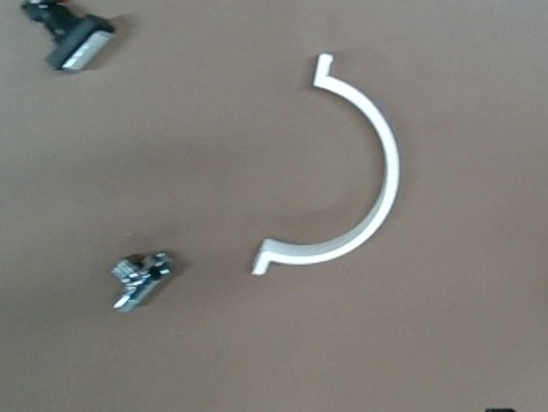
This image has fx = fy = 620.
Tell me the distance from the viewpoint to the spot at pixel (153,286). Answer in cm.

55.6cm.

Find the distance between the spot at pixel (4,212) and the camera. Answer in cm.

56.1cm.

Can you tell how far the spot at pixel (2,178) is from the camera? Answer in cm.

55.2cm.

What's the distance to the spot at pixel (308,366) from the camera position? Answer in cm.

58.5cm.

